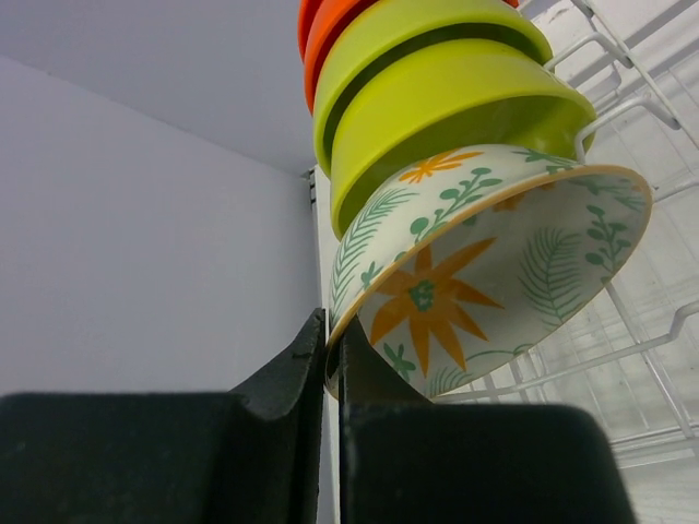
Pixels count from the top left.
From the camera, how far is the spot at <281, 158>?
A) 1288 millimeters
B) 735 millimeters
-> B
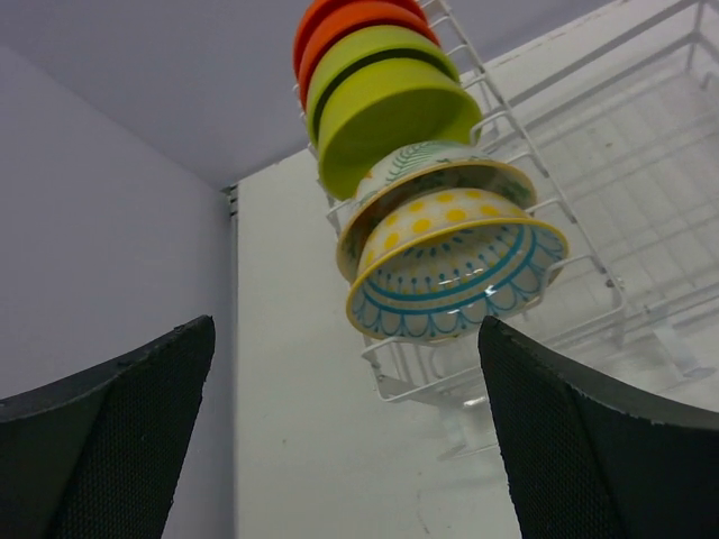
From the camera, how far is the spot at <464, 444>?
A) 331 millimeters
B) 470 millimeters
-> B
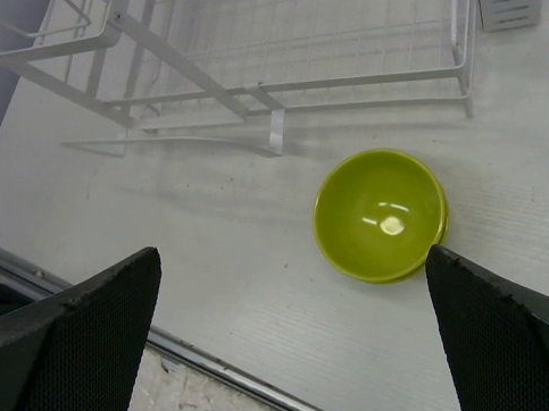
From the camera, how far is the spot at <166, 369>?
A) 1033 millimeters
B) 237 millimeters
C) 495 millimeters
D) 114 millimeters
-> C
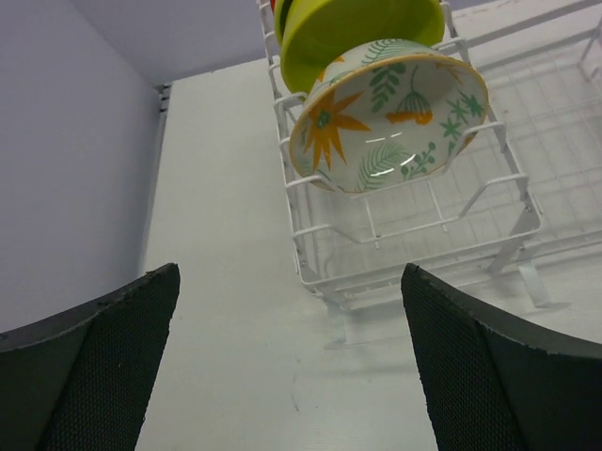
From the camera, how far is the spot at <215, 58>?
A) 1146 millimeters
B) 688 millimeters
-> B
